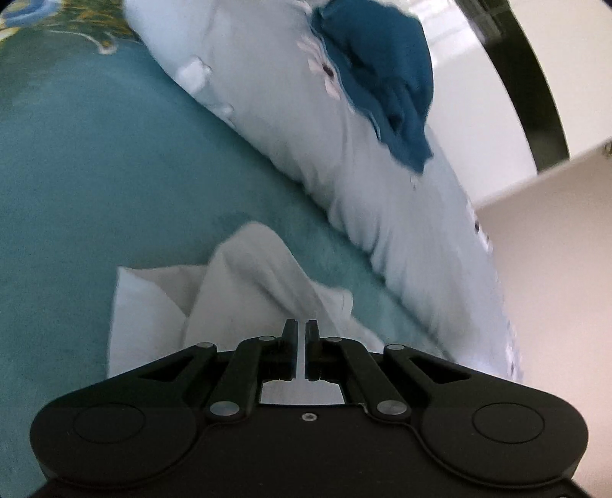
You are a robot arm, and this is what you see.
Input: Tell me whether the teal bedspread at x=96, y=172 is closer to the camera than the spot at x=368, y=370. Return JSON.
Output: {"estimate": false}
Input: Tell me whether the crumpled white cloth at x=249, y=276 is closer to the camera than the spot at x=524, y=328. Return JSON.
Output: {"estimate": true}
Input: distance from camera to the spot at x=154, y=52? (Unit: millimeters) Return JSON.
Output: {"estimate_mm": 158}
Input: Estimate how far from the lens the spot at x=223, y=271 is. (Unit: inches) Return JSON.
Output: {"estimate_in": 6}
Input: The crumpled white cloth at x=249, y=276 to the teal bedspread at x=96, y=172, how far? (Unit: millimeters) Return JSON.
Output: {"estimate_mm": 113}
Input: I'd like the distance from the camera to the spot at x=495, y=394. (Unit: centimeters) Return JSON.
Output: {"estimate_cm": 6}
